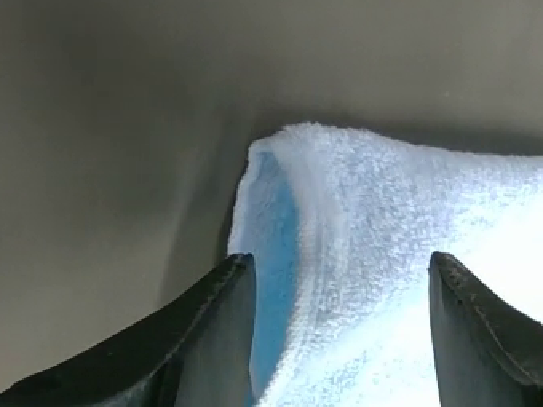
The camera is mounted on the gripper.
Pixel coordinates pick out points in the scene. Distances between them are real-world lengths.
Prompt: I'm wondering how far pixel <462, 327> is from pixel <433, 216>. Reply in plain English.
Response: Around 8.9 cm.

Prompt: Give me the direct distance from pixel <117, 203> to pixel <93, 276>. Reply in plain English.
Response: Looks like 2.1 cm.

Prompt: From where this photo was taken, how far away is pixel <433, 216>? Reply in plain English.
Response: Close to 19.0 cm.

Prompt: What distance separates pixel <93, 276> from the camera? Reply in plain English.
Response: Its depth is about 16.2 cm.

